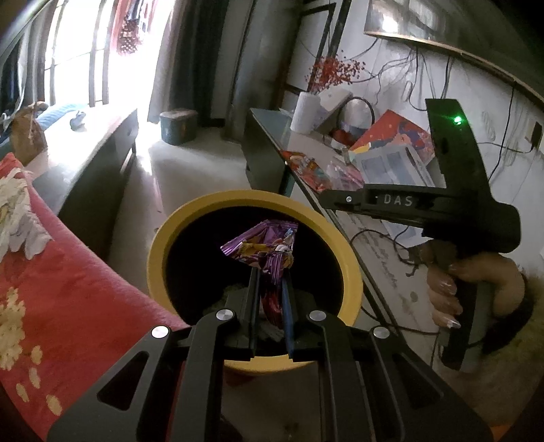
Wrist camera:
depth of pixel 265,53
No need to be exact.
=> Close to 119 centimeters.
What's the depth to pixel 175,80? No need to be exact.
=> 133 centimeters, roughly.
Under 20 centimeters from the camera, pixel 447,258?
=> yes
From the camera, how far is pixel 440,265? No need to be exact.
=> That's 12 centimeters.
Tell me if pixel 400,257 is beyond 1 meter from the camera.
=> no
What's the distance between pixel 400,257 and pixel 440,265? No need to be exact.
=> It comes to 35 centimeters.
